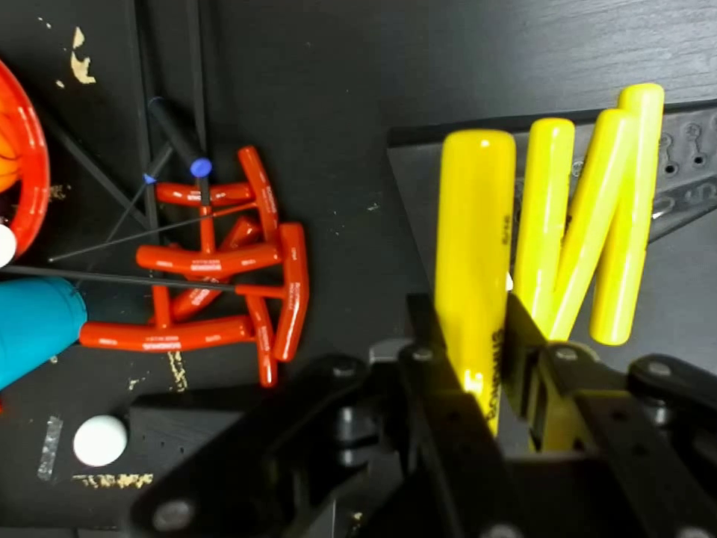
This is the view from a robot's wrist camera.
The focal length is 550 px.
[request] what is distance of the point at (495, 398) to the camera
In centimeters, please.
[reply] Maybe 15.8 centimeters.
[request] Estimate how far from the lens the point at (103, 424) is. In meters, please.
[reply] That's 0.453 meters.
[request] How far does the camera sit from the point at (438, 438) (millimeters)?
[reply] Close to 91 millimeters.
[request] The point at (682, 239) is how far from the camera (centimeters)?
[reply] It's roughly 33.7 centimeters from the lens.
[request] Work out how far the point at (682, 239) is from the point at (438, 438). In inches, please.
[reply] approx 12.3 inches
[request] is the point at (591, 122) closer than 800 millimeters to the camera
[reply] yep
